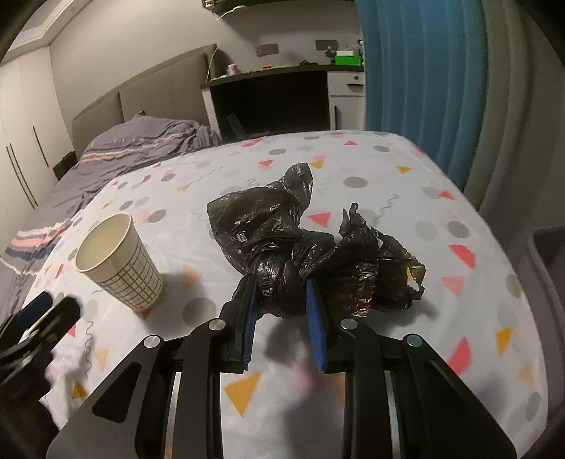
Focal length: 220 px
depth margin the point at (381, 67) over the bench at (388, 183) ... 44 centimetres.
the point at (200, 145) distance to camera ... 111 centimetres.
direct distance the paper cup at (118, 263)–the bench at (388, 183) ... 32 centimetres.
camera range to the point at (348, 240) ... 11 centimetres.
distance between the crumpled trash bag at (293, 243) and the point at (452, 347) ... 15 centimetres.
distance from the point at (381, 67) to the point at (204, 365) ... 114 centimetres.
distance from the point at (168, 162) to the point at (126, 201) ... 16 centimetres.
